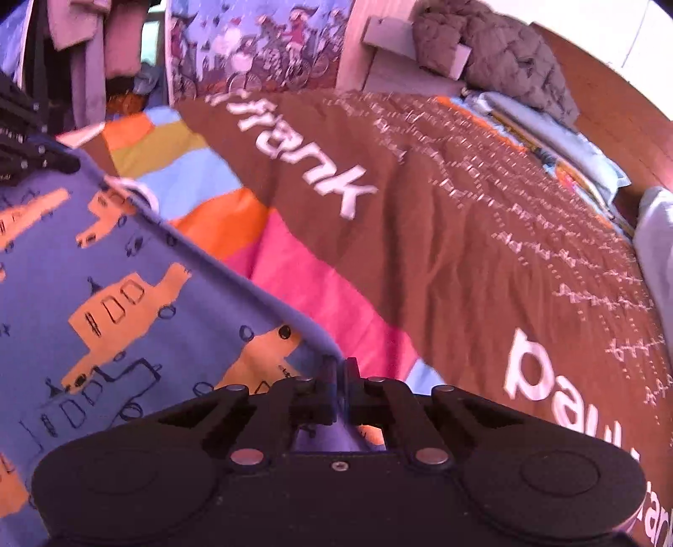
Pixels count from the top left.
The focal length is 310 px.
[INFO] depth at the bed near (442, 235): 0.276 m
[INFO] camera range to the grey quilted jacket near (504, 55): 0.736 m
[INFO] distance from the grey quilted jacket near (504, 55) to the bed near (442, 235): 0.988 m
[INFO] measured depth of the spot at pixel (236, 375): 0.142 m
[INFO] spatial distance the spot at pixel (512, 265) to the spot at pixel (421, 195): 0.120 m
